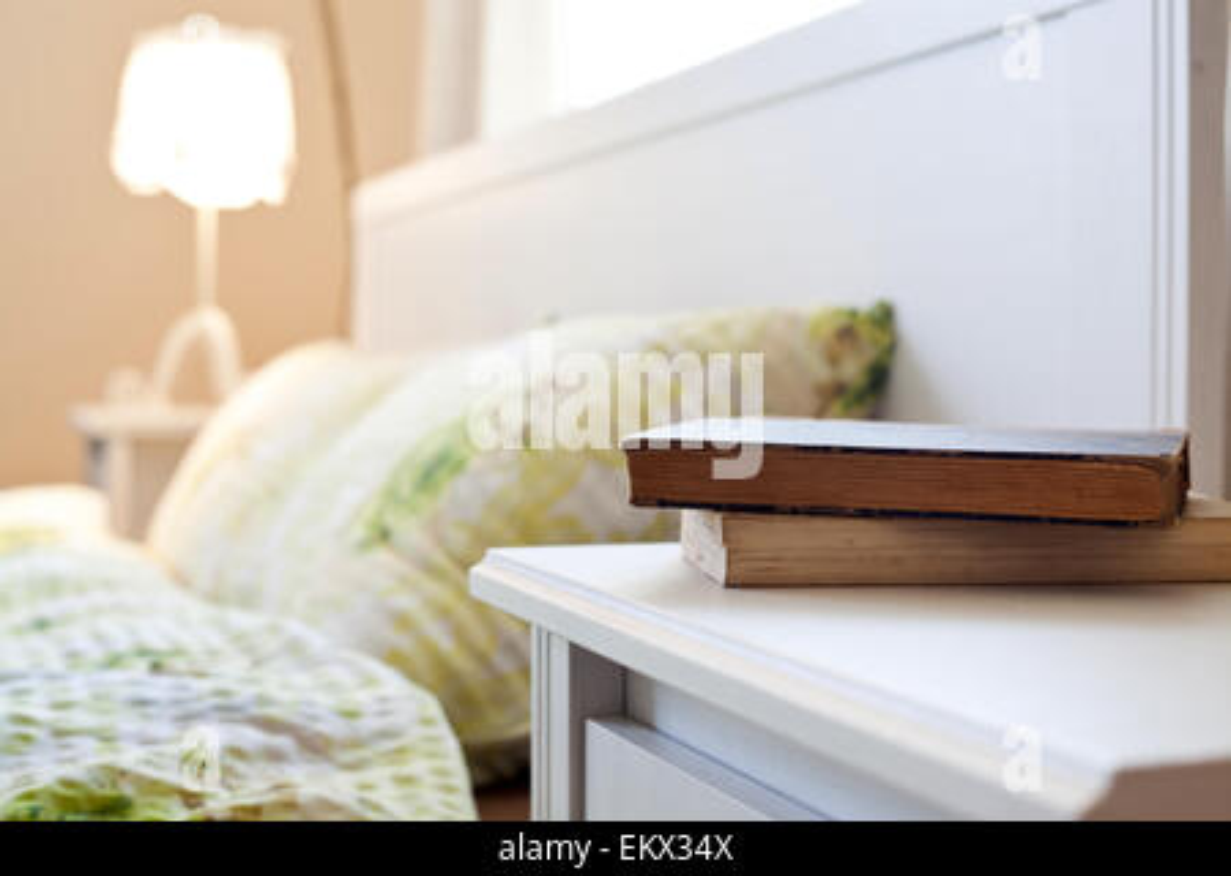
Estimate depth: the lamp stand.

2.67 m.

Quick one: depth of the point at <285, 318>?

3.24 m.

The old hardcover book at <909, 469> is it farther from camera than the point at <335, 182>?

Nope.

